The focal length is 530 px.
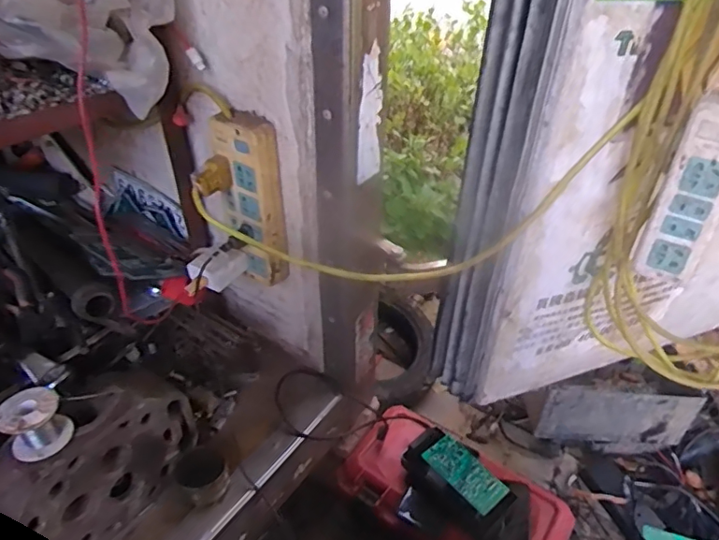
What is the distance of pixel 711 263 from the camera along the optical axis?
752 millimetres

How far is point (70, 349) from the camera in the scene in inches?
29.72

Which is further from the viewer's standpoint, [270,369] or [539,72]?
[270,369]

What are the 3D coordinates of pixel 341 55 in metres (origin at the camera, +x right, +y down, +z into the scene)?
(-0.016, -0.213, 0.528)

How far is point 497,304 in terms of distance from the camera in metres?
0.66

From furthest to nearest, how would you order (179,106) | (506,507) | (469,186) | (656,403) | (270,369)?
(656,403) → (270,369) → (506,507) → (179,106) → (469,186)

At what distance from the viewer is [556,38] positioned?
1.537 feet

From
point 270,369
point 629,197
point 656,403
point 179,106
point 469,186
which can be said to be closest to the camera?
point 629,197

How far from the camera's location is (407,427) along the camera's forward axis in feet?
3.06

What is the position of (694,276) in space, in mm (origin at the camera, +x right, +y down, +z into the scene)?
(510, 10, 765)

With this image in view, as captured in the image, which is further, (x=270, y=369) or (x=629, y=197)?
(x=270, y=369)

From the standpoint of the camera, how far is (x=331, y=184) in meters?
0.64

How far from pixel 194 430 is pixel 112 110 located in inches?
16.24

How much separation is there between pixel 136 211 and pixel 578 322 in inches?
28.39

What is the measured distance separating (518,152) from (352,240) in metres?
0.23

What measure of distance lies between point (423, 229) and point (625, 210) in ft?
1.59

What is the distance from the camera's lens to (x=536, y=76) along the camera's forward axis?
0.50 m

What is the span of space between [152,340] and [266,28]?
1.651 ft

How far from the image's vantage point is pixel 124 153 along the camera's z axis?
2.885ft

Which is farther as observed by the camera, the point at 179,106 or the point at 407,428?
the point at 407,428

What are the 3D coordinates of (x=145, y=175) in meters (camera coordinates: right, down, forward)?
(-0.345, -0.153, 0.889)

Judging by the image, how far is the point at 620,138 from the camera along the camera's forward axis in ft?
1.78

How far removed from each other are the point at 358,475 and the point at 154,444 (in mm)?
337
